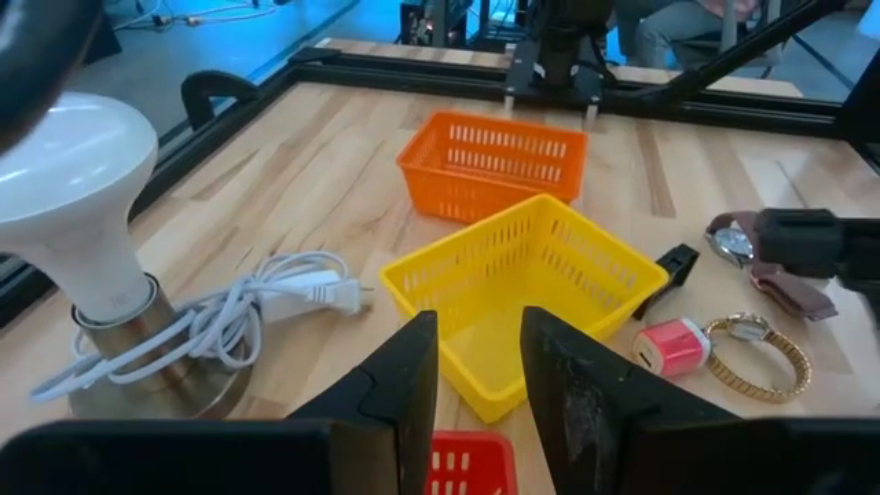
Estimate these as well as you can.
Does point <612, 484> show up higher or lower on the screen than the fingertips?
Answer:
lower
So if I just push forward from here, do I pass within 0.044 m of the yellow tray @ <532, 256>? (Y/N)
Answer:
N
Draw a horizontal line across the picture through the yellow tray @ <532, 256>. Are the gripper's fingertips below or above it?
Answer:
below
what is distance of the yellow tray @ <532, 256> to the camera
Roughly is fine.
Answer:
~0.36 m
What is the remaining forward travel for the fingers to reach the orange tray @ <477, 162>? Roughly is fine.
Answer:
~0.37 m
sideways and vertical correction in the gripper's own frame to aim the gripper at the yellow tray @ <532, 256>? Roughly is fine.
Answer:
0.06 m to the right, 0.07 m down
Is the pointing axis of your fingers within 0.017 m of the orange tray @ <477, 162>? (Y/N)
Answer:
N
